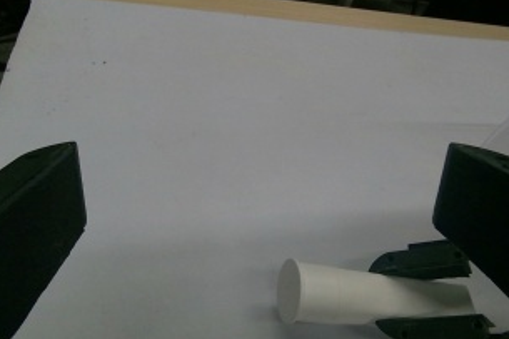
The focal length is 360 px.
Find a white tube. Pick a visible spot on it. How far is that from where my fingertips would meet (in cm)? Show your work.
Where the fingertips would meet: pixel (267, 158), depth: about 11.2 cm
White tube: pixel (332, 296), depth: about 15.7 cm
Ahead = object depth - fingertip depth = 15.7 - 11.2 = 4.5 cm
Right of the fingertips: about 3.2 cm
Down from the fingertips: about 6.1 cm
Total distance = sqrt(ahead^2 + right^2 + down^2) = sqrt(4.5^2 + 3.2^2 + 6.1^2) = 8.2 cm
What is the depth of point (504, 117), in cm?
35.2
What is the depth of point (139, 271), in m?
0.177
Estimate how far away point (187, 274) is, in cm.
18.1
